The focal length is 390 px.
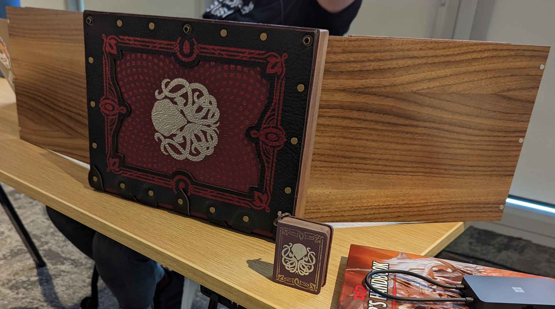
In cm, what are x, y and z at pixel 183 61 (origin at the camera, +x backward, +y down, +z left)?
(-58, -14, 14)

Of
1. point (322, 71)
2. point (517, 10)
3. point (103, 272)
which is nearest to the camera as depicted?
point (322, 71)

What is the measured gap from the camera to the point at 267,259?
1.79 ft

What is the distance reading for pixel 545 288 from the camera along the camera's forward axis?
17.9 inches

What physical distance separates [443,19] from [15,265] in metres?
2.07

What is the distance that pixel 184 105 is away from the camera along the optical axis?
0.60 metres

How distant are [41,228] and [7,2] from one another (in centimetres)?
103

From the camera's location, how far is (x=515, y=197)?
1776 mm

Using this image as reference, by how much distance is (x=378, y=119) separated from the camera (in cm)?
58

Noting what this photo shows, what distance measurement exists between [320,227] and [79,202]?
434 millimetres

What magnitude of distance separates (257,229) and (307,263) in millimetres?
137

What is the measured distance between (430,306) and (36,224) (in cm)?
201

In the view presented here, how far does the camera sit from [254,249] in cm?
57

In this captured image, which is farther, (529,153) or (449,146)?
(529,153)

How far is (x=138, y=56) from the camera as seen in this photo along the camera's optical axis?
62 cm

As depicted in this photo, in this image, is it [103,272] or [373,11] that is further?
[373,11]

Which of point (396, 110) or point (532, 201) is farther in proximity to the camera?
point (532, 201)

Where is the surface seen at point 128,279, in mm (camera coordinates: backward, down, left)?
(-921, 297, 355)

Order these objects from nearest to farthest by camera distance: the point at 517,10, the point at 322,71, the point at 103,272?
the point at 322,71 → the point at 103,272 → the point at 517,10

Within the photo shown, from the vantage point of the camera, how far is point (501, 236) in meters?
1.75

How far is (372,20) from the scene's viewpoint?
71.4 inches

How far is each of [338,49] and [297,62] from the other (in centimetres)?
8

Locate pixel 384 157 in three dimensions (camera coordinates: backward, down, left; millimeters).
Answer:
(-603, 4, -167)
